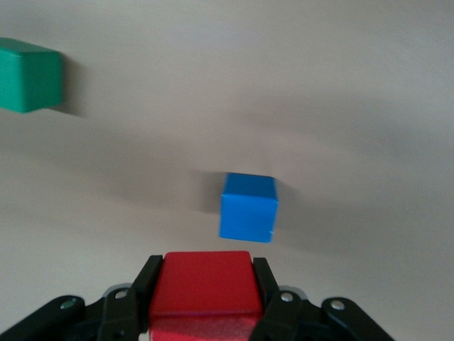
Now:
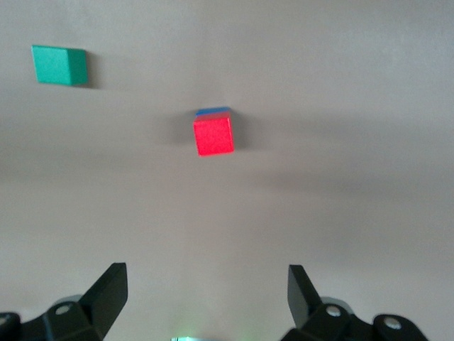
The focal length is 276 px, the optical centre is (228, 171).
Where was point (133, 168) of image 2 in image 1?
[117, 232]
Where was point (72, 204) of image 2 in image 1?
[26, 260]
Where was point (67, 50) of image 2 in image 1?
[23, 54]
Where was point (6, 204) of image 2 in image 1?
out of view
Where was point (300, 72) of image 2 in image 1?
[407, 148]
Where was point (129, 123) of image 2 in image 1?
[119, 174]
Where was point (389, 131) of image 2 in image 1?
out of view
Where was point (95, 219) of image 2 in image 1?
[57, 283]
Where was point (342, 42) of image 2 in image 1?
out of view
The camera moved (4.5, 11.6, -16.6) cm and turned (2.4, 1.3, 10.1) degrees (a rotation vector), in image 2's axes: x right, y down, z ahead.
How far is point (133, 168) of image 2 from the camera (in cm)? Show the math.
In image 1: (117, 232)
Lens distortion: small
Corrected for the turn = (117, 232) rotated by (-2.4, -1.3, -10.1) degrees = (122, 264)
Disparity in y = 264 - 168 = 96 px
Pixels from centre = 264 - 171 = 93 px
Depth = (focal length · move down - pixels from centre · move ahead) / disparity = (276 · 11.6 - 93 · (-16.6)) / 96 = (3201.6 - (-1543.8)) / 96 = 4745.4 / 96 = 49.4 cm
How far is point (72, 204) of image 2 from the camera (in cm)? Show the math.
In image 1: (26, 260)
Lens distortion: small
Corrected for the turn = (26, 260) rotated by (-2.4, -1.3, -10.1) degrees = (33, 311)
Disparity in y = 311 - 204 = 107 px
Pixels from centre = 311 - 171 = 140 px
Depth = (focal length · move down - pixels from centre · move ahead) / disparity = (276 · 11.6 - 140 · (-16.6)) / 107 = (3201.6 - (-2324)) / 107 = 5525.6 / 107 = 51.6 cm
